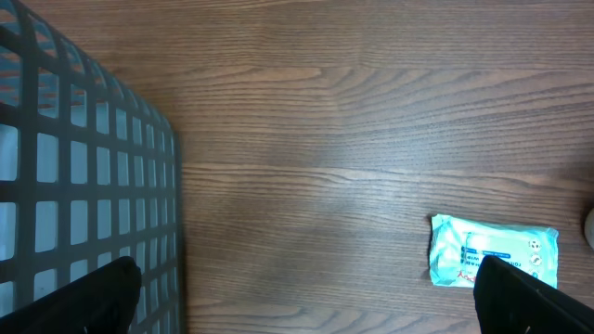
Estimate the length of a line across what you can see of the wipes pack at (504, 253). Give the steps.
Physical size ≈ 12.6 cm
Endpoints: (431, 249), (557, 256)
Apparent size = √((557 - 431)² + (256 - 249)²) = 126 px
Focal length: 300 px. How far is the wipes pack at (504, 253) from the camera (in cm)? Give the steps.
Distance = focal length × physical size / apparent size = 300 × 12.6 / 126 = 30.0 cm
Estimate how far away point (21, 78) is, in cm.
15.2
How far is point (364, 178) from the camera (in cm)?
35.3
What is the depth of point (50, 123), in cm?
16.6
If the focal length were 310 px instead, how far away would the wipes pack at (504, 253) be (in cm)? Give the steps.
Distance = focal length × physical size / apparent size = 310 × 12.6 / 126 = 31.0 cm
